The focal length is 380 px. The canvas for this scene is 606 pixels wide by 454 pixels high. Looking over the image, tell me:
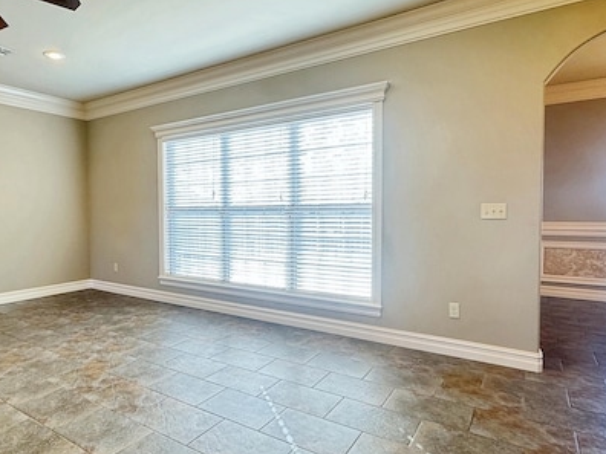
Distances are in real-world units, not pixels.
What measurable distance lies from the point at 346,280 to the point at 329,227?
0.54 meters

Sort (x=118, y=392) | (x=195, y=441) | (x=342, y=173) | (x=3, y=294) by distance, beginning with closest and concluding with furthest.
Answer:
(x=195, y=441)
(x=118, y=392)
(x=342, y=173)
(x=3, y=294)

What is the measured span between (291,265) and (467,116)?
209cm

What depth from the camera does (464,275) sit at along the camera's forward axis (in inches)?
128

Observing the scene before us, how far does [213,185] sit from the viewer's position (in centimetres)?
453

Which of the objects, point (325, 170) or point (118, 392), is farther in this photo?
point (325, 170)

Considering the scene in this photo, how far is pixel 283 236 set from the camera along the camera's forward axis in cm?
406

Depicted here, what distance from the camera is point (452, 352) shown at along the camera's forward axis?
330 cm

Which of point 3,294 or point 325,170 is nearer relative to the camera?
point 325,170

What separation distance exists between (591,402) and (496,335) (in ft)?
2.27

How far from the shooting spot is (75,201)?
5.48 m

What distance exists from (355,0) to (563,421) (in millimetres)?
3136

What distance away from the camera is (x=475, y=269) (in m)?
3.22

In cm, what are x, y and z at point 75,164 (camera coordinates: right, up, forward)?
(-350, 96, 545)

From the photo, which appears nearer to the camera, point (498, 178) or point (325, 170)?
point (498, 178)

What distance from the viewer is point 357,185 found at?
3647 millimetres

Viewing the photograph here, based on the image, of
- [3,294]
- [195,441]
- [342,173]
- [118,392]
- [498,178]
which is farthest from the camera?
[3,294]

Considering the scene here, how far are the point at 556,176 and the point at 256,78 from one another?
443cm

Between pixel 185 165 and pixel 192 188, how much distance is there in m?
0.31

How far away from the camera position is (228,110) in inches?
169

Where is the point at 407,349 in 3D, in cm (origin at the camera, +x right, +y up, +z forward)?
(87, -106, 342)

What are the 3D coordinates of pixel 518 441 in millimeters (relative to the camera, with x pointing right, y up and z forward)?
(1094, -1114, 2118)

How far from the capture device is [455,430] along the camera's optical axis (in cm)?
219
